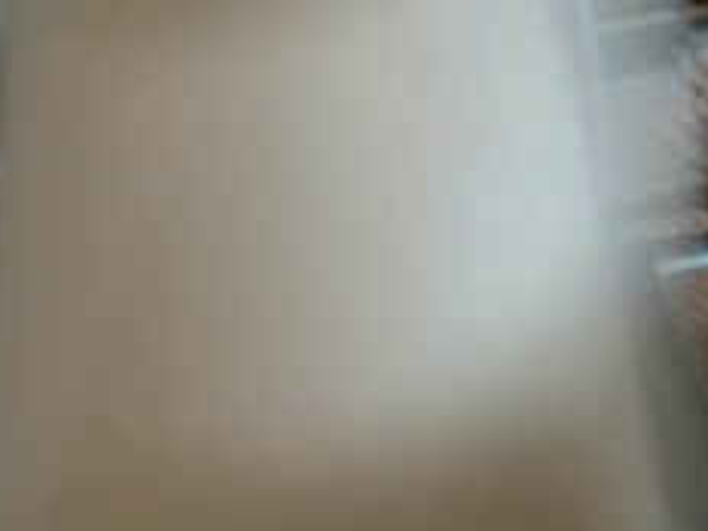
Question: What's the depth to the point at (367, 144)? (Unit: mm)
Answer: About 80 millimetres

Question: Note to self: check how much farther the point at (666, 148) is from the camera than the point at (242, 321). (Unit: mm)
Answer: About 88 millimetres

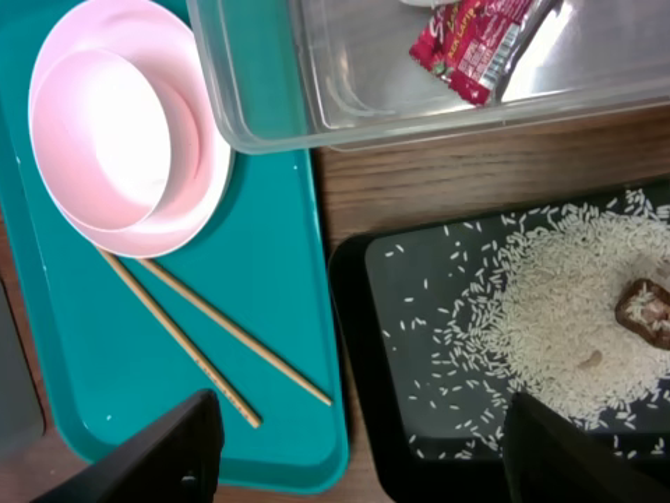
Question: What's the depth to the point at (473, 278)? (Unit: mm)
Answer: About 286 millimetres

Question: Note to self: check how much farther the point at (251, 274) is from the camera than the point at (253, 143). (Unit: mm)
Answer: About 135 millimetres

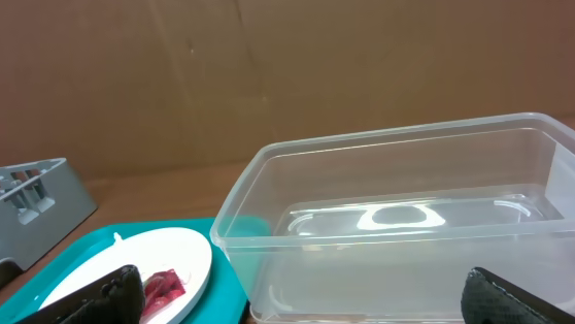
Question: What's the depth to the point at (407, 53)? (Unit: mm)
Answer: About 535 millimetres

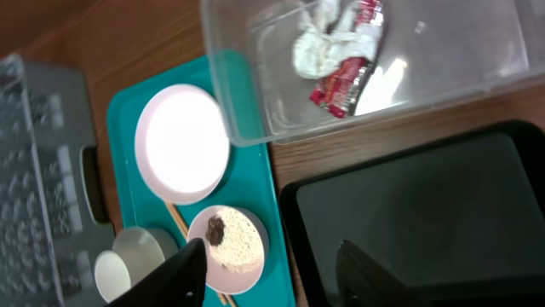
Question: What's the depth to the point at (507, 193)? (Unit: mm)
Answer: About 286 millimetres

